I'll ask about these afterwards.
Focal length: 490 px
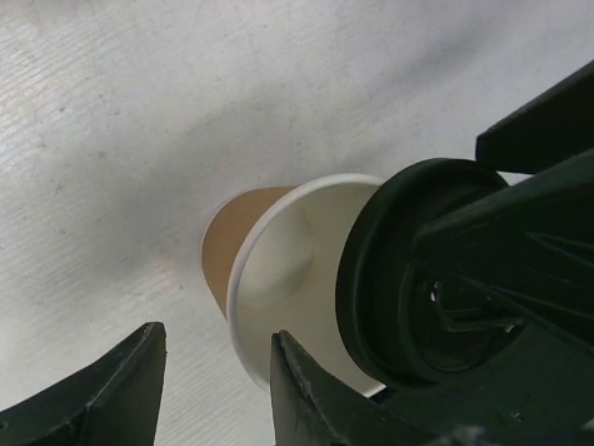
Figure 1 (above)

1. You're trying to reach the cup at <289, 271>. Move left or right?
right
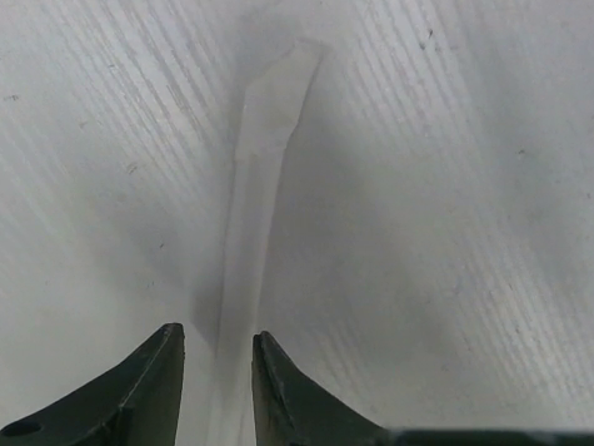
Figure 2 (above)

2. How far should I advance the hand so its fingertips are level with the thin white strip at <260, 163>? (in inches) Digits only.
1.2
